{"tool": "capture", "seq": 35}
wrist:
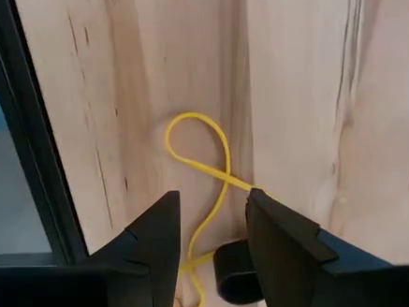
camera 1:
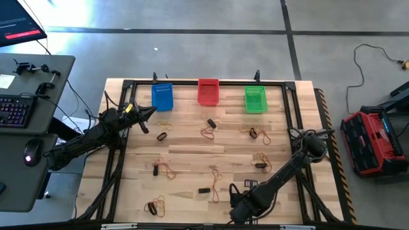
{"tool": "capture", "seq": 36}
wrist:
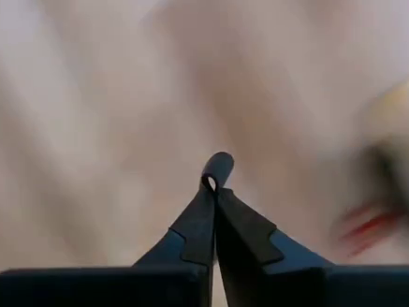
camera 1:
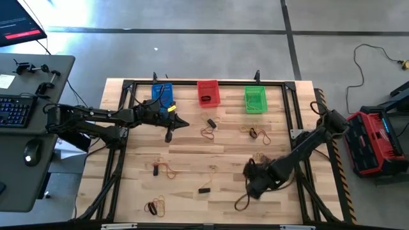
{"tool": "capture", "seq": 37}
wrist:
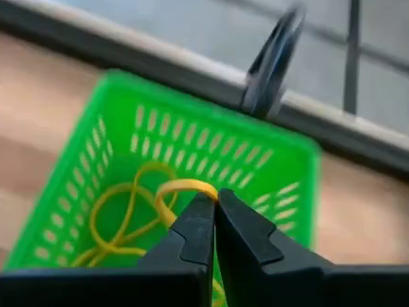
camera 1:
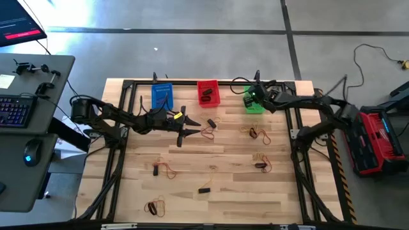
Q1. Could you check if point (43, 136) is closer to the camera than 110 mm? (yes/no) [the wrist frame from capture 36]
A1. no

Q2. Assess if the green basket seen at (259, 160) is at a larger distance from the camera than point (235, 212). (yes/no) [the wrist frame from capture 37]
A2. yes

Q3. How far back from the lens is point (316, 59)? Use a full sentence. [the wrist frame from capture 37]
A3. Point (316, 59) is at a depth of 1571 mm.

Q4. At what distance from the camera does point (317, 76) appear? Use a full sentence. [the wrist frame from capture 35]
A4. The camera depth at point (317, 76) is 124 mm.

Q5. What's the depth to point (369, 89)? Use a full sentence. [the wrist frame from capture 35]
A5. By my estimate, point (369, 89) is 125 mm from the camera.

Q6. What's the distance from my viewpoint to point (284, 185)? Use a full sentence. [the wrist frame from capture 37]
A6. From where the picture was taken, point (284, 185) is about 166 mm away.

